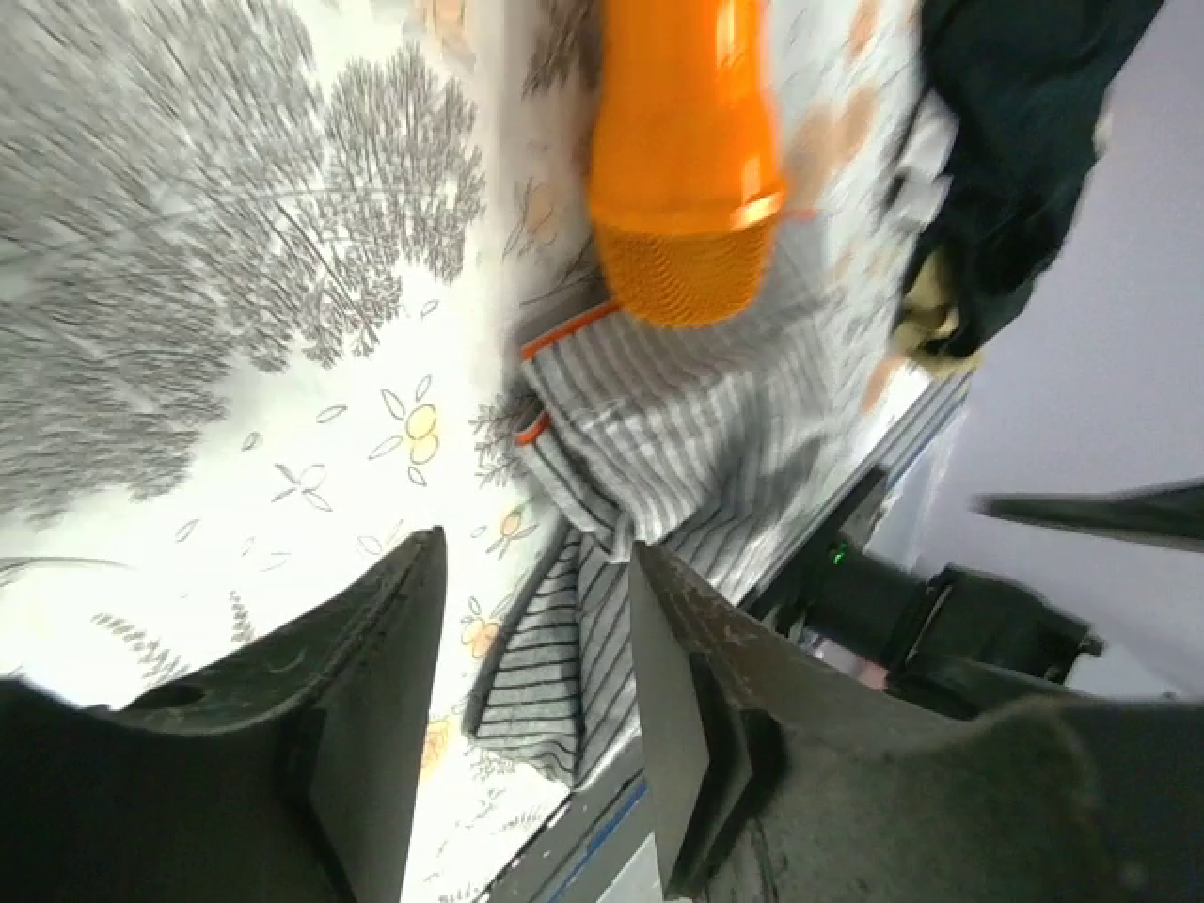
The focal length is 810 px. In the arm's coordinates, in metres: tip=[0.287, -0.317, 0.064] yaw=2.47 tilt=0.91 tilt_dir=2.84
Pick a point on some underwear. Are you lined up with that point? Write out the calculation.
Underwear: at (610, 612)
Where the gripper would land if it went straight down: (338, 448)
Gap right in the picture ≈ 0.071 m
Gap up in the picture ≈ -0.084 m
Picture right, in the arm's axes = (cos(yaw), sin(yaw)) = (cos(2.47), sin(2.47)) = (-0.783, 0.622)
Picture up, in the arm's axes = (-sin(yaw), cos(yaw)) = (-0.622, -0.783)
Move = gap right * picture right + gap up * picture up = 0.071 * (-0.783, 0.622) + (-0.084) * (-0.622, -0.783) = (-0.003, 0.110) m
Goal = tip + move = (0.287, -0.317) + (-0.003, 0.110) = (0.284, -0.207) m
Distance to move = sqrt((-0.003)^2 + 0.110^2) = 0.110 m
Lined up (within 0.02 m)? 0.110 >= 0.02, so no
